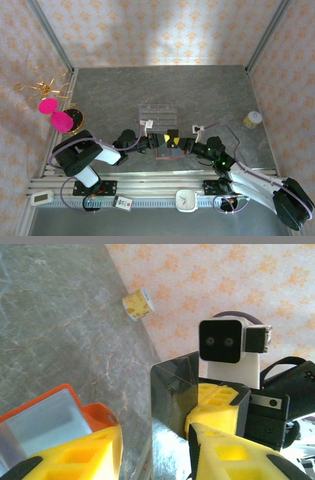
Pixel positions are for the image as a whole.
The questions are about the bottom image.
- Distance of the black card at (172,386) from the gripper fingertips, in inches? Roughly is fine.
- Around 1 in.
